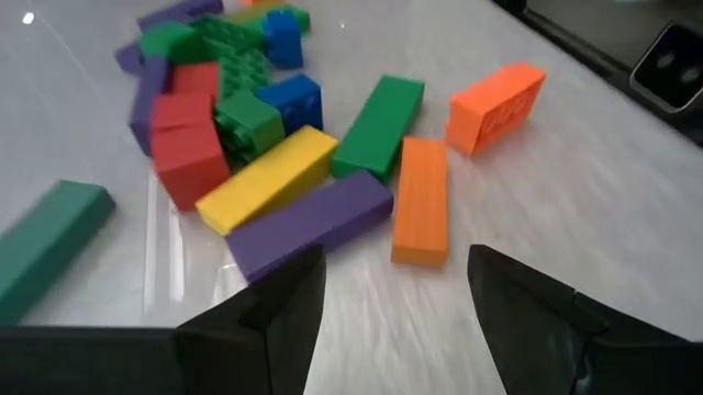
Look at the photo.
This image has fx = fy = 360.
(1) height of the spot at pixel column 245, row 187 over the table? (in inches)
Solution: ~0.7 in
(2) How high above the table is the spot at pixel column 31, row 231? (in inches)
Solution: ~0.6 in
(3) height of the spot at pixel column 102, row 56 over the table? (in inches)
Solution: ~0.0 in
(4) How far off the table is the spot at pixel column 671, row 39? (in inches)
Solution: ~1.8 in
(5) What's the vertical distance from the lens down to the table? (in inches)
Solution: ~5.6 in
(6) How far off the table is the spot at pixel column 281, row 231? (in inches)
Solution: ~0.6 in
